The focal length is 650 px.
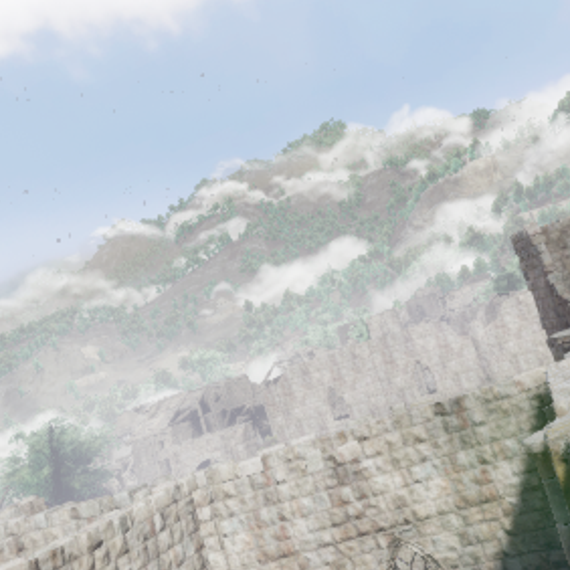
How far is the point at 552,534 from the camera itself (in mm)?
13739

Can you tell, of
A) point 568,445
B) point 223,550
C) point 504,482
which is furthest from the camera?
point 223,550

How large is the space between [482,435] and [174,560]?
24.0ft

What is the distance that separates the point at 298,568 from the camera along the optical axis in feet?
52.3

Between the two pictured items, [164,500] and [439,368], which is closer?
[164,500]

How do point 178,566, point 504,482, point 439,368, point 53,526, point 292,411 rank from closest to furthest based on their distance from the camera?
point 504,482
point 178,566
point 53,526
point 439,368
point 292,411

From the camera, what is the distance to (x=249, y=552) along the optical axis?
16356mm

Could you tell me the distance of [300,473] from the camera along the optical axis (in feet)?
52.3

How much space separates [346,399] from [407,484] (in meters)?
42.4

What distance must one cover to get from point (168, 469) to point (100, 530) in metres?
62.5

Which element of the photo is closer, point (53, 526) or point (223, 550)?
point (223, 550)

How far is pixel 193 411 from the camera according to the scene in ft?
241

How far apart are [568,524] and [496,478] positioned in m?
4.96

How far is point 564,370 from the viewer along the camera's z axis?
1258cm

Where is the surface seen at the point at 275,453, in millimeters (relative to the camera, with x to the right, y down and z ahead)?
(-73, 4026, 16218)

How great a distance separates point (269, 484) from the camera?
53.3 ft

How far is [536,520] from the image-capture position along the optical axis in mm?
13876

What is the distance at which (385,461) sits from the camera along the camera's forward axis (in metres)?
15.1

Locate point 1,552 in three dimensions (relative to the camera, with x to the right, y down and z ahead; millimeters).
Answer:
(-7044, 6785, 18632)

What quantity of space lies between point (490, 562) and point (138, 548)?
295 inches

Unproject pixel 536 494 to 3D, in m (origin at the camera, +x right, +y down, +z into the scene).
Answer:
(5.56, 4.56, 13.86)

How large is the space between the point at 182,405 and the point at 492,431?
63.2 m
